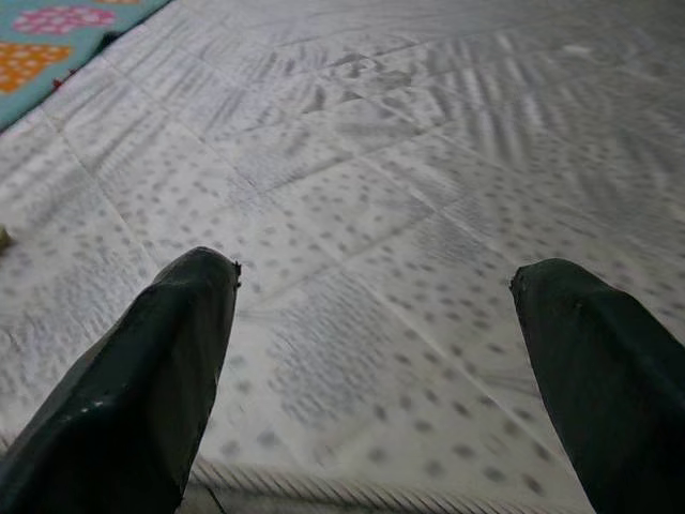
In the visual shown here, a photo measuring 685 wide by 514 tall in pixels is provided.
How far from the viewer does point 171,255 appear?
305mm

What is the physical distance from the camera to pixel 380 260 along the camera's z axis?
12.18 inches

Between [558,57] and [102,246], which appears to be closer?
[102,246]

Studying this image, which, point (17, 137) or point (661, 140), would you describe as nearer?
point (17, 137)

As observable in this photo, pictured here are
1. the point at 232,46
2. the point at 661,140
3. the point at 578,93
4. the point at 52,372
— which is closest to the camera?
the point at 52,372

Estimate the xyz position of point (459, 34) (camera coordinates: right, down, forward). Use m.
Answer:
(0.189, -0.345, 0.693)

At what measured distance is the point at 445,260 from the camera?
1.024 ft

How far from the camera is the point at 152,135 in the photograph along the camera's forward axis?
422 millimetres

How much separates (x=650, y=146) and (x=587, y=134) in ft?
0.210

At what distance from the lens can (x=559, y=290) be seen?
84 mm

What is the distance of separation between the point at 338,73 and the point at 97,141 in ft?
0.965

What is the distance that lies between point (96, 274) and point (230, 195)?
0.117 metres

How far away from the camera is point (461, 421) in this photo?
22.6 cm

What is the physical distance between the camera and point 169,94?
1.595 ft

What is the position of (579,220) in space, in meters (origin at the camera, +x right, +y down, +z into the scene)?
(0.196, -0.026, 0.357)

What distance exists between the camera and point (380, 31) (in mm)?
685

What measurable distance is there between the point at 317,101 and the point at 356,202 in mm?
191

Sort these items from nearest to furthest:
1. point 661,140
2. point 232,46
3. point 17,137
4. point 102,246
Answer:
point 102,246
point 17,137
point 661,140
point 232,46

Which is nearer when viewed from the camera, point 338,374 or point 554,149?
point 338,374

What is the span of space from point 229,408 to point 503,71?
22.20 inches

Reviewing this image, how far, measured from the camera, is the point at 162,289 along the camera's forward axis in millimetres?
75

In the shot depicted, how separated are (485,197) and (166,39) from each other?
0.504 metres

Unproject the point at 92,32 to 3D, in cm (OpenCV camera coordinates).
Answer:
(-34.1, -30.1, 60.2)
